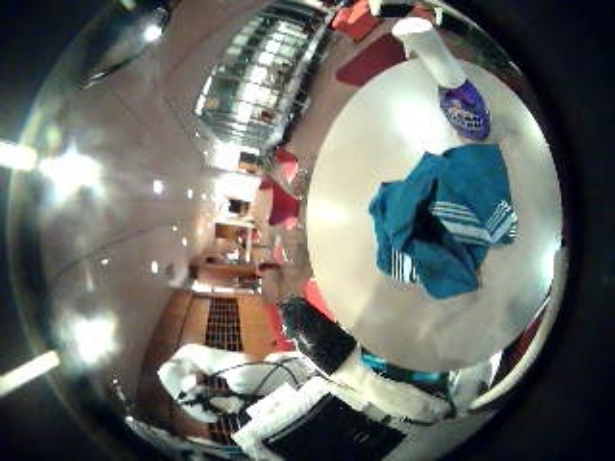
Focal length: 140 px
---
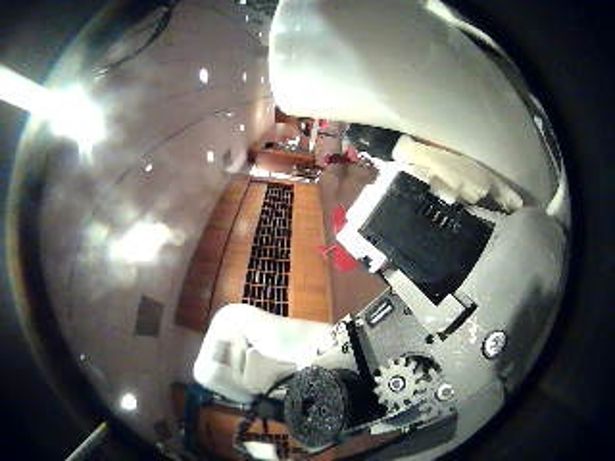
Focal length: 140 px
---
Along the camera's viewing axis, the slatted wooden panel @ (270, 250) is 3.12m out.
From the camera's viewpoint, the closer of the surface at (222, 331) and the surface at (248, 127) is the surface at (222, 331).
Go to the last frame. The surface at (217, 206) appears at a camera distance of 3.44m.
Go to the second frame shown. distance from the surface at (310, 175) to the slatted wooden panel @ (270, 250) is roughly 2.88m
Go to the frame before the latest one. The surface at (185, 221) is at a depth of 3.60m.
